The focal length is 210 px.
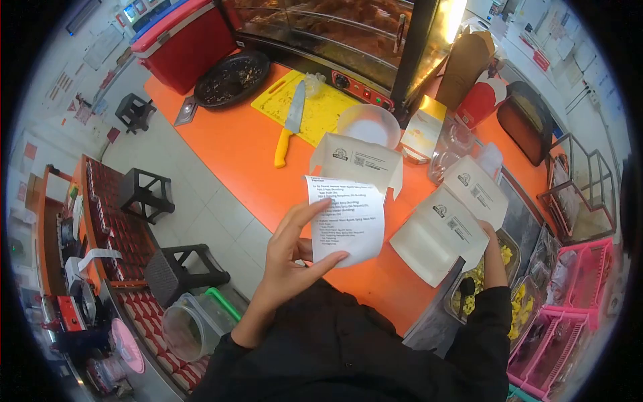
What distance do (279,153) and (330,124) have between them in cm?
19.2

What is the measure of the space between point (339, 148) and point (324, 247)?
31.0 cm

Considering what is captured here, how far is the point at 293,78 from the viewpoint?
0.682 m

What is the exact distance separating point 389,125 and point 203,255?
1416 mm

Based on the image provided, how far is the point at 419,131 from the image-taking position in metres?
0.563

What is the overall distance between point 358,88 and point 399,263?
536 mm

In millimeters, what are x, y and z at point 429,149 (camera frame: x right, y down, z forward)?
(322, -169, 537)

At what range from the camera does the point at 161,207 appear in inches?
56.69

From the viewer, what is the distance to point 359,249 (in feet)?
0.730

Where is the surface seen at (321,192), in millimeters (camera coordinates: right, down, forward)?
(0, -14, 207)

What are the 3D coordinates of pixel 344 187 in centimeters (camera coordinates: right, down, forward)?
(2.4, -2.0, 21.5)

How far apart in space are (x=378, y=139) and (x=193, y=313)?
3.440 feet

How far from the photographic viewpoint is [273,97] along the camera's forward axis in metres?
0.660

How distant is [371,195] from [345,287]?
0.370 metres

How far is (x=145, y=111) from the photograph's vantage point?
1.701 m

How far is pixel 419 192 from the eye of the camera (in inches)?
33.36

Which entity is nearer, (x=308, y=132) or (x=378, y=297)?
(x=378, y=297)

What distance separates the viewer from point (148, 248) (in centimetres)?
111.6

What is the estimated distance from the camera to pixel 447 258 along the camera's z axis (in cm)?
49.8

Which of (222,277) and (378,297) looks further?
(222,277)
